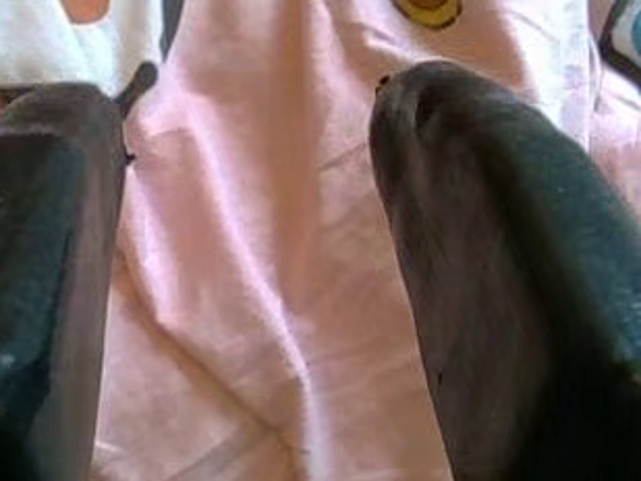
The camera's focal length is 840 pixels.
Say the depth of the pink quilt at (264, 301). roughly 0.290 metres
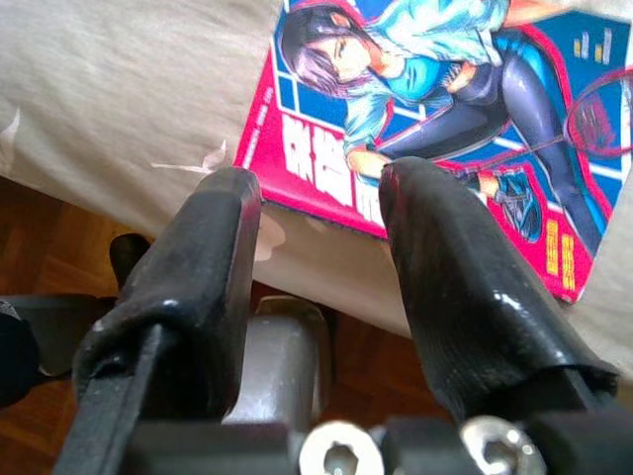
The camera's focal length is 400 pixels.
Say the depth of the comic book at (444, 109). roughly 0.221 metres
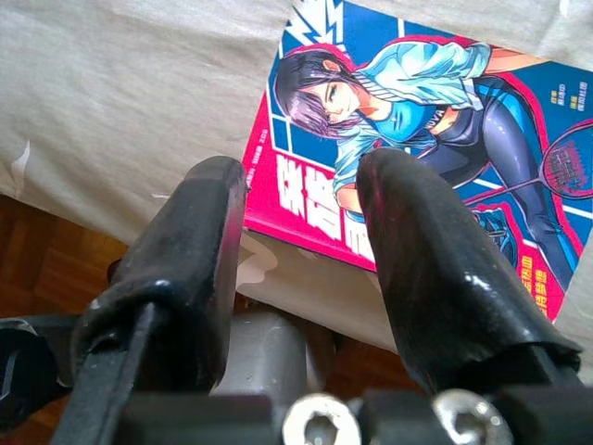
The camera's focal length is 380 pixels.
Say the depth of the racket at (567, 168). roughly 0.213 metres
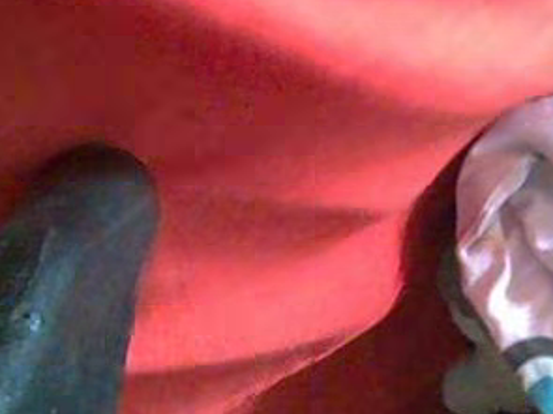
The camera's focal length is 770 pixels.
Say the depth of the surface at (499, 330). roughly 0.363 metres
